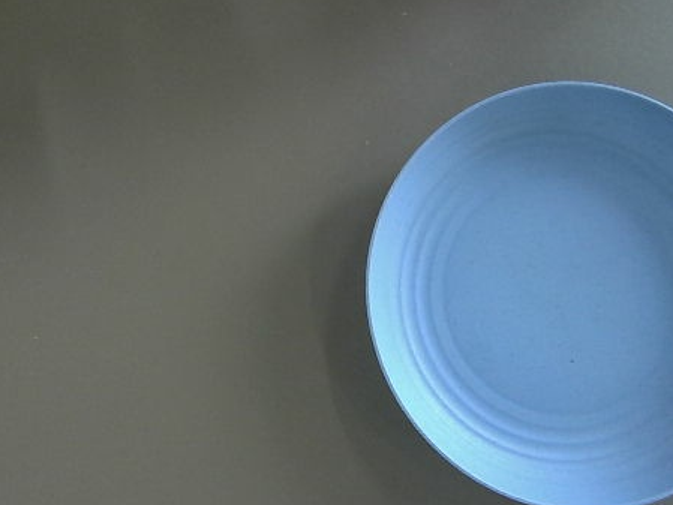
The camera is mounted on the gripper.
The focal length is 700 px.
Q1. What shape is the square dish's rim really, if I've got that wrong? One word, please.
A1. Round

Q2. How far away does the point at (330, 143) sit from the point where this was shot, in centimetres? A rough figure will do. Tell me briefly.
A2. Approximately 40 cm.

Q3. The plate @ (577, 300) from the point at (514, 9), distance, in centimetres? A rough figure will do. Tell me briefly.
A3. approx 17 cm

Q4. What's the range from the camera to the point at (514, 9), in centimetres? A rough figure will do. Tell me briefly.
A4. Approximately 41 cm.

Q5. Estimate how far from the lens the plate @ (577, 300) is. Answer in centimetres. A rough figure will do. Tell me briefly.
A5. 39 cm or so.

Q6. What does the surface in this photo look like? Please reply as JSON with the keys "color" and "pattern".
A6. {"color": "dark grey", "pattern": "plain"}

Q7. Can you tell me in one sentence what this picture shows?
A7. An empty, round blue dish with ridged rings inside sits on a plain dark grey surface, partly cut off by the right edge of the picture.

